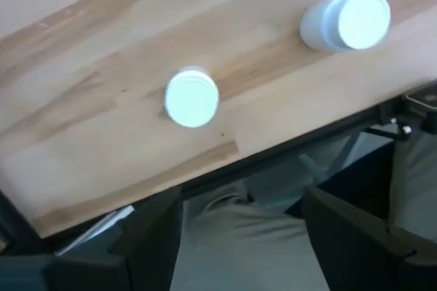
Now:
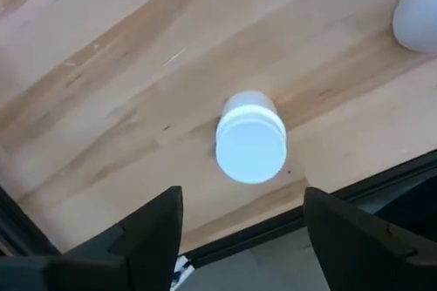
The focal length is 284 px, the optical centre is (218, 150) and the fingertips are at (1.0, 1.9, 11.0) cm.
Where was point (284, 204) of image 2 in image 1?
[218, 161]
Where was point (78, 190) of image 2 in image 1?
[37, 141]
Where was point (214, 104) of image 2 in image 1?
[165, 74]
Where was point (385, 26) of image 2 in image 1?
[295, 29]
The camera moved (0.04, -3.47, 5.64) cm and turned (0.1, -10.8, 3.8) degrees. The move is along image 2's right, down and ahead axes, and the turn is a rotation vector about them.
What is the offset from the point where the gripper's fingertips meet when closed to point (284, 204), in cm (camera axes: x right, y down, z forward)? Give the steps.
Same point in image 1: (218, 161)
Lens distortion: small
With the camera's turn undone = (218, 161) rotated by (-0.1, 10.8, -3.8) degrees = (273, 160)
Shift in y = 160 - 204 = -44 px
Pixels from centre = 160 - 150 = 10 px
Depth = (focal length * move down - pixels from centre * move ahead) / shift = (284 * (-3.47) - 10 * 5.64) / (-44) = (-985.48 - 56.4) / (-44) = -1041.88 / (-44) = 23.7 cm
Right of the camera = (x - centre x) * depth / focal length = (284 - 218) * 23.7 / 284 = 5.5 cm
Down from the camera = (y - centre y) * depth / focal length = (204 - 150) * 23.7 / 284 = 4.5 cm
From the fingertips = (right, down, depth) - fingertips = (5.5, 4.5, 23.7) - (1.0, 1.9, 11.0) = (4.5, 2.6, 12.7) cm
Is that point where the fingertips would close? no
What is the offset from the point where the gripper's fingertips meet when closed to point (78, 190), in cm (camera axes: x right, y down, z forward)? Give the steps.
Same point in image 1: (37, 141)
Lens distortion: small
With the camera's turn undone = (37, 141) rotated by (-0.1, 10.8, -3.8) degrees = (105, 152)
Shift in y = 152 - 190 = -38 px
Pixels from centre = 152 - 150 = 2 px
Depth = (focal length * move down - pixels from centre * move ahead) / shift = (284 * (-3.47) - 2 * 5.64) / (-38) = (-985.48 - 11.28) / (-38) = -996.76 / (-38) = 26.2 cm
Right of the camera = (x - centre x) * depth / focal length = (78 - 218) * 26.2 / 284 = -12.9 cm
Down from the camera = (y - centre y) * depth / focal length = (190 - 150) * 26.2 / 284 = 3.7 cm
From the fingertips = (right, down, depth) - fingertips = (-12.9, 3.7, 26.2) - (1.0, 1.9, 11.0) = (-13.9, 1.8, 15.2) cm
Is that point where the fingertips would close? no
